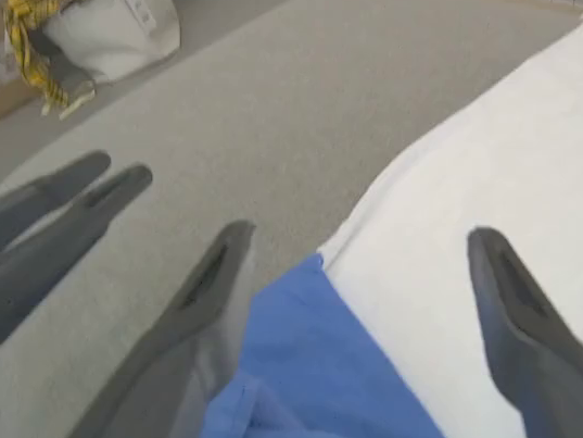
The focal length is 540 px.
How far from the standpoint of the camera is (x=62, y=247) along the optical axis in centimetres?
21.7

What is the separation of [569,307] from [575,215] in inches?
2.16

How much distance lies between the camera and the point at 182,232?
1.187 feet

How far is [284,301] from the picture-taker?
27.2 centimetres

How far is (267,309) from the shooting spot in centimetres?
27.4

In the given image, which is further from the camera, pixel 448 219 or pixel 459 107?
pixel 459 107

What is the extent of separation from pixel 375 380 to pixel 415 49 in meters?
0.297

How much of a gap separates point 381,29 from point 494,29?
0.104 meters

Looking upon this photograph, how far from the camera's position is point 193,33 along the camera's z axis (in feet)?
5.386

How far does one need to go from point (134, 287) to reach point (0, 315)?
0.449 ft

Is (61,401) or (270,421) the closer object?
(270,421)

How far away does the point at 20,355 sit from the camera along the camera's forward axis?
0.340 meters

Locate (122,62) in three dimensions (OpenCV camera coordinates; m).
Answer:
(-0.490, -0.458, 1.587)

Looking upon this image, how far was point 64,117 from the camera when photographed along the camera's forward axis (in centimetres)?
159.2

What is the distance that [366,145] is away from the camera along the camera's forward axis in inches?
14.06

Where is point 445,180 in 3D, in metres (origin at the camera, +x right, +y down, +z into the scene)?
(0.090, -0.022, 0.304)

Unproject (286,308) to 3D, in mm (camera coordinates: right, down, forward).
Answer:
(-2, 44, 270)

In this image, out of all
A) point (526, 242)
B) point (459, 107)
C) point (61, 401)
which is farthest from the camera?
point (459, 107)

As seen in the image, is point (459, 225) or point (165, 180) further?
point (165, 180)

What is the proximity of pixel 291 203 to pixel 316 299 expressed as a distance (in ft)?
0.291

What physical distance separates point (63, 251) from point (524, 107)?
0.907 feet

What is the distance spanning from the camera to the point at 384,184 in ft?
1.051

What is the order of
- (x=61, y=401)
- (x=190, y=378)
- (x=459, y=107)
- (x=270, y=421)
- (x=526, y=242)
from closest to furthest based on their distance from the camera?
(x=190, y=378), (x=270, y=421), (x=526, y=242), (x=61, y=401), (x=459, y=107)
